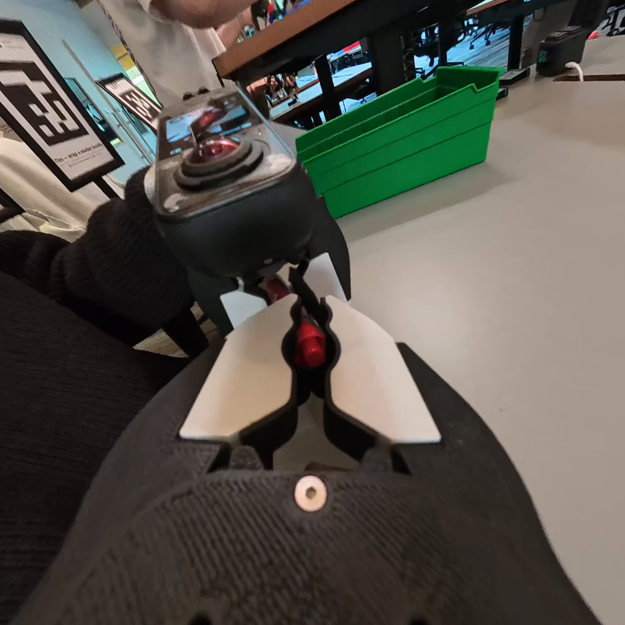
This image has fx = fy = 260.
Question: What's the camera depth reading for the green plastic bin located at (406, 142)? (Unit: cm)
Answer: About 35.7 cm.

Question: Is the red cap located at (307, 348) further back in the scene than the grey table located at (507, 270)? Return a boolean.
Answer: False

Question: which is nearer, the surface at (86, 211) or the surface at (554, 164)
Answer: The surface at (554, 164).

